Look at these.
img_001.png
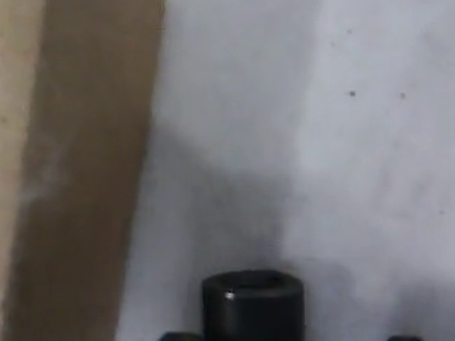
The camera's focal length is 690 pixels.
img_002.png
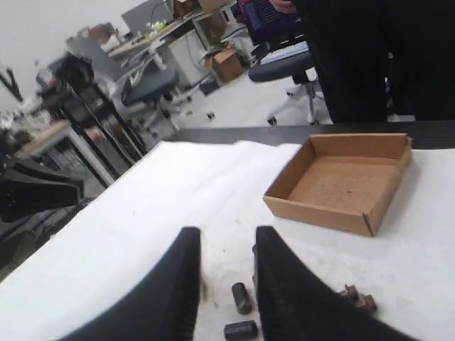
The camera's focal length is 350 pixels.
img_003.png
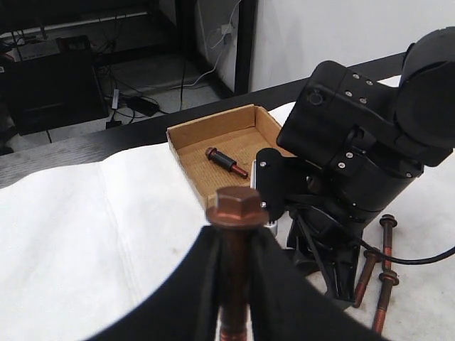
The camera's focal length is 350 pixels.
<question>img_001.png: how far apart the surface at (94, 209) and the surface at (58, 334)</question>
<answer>From the surface at (94, 209) to the surface at (58, 334) it is 2.1 centimeters.</answer>
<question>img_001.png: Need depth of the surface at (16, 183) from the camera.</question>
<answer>The surface at (16, 183) has a depth from the camera of 9.6 centimeters.</answer>
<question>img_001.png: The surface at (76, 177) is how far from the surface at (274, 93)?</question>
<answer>The distance separating the surface at (274, 93) and the surface at (76, 177) is roughly 3.7 centimeters.</answer>
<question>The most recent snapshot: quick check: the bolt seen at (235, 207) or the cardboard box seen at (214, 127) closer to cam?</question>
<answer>In the comparison between the bolt seen at (235, 207) and the cardboard box seen at (214, 127), the closer to the camera is the bolt.</answer>
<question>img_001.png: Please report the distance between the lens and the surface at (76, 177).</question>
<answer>The range from the camera to the surface at (76, 177) is 10.9 centimeters.</answer>
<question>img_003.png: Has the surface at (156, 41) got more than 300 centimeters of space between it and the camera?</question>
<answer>No</answer>
